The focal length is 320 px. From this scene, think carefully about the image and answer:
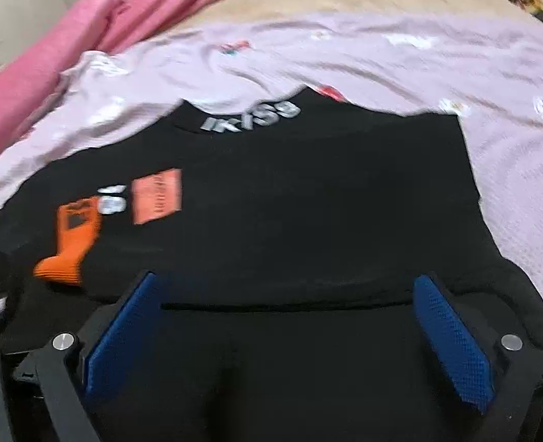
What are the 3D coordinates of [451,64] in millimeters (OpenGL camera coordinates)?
(239, 203, -329)

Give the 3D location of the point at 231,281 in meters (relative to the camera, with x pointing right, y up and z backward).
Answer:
(-0.024, -0.036, -0.182)

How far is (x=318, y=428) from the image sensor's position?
0.415ft

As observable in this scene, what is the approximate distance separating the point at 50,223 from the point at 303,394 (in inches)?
10.27

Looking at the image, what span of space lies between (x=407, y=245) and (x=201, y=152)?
187mm

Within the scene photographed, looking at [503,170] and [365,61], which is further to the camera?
[365,61]

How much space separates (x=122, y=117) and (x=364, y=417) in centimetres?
38.4

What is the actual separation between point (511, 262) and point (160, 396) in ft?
0.712

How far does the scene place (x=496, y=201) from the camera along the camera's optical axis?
0.628 ft

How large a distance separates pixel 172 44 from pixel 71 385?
660mm

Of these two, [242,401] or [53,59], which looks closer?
[242,401]

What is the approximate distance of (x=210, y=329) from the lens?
0.172 metres

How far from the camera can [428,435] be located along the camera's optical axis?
0.110 m

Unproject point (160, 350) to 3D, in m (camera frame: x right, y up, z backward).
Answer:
(-0.065, -0.077, -0.166)

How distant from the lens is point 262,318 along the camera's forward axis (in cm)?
17.1

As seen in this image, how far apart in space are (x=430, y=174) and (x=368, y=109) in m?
0.104

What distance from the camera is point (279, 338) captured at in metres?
0.162

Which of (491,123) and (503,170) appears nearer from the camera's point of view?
(503,170)

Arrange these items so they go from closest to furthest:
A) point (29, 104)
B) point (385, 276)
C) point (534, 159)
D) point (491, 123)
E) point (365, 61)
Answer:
point (385, 276) < point (534, 159) < point (491, 123) < point (365, 61) < point (29, 104)

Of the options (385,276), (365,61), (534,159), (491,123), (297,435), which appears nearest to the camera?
(297,435)

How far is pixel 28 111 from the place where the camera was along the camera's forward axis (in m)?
0.475

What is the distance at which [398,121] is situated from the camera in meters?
0.250

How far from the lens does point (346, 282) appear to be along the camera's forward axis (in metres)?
0.175
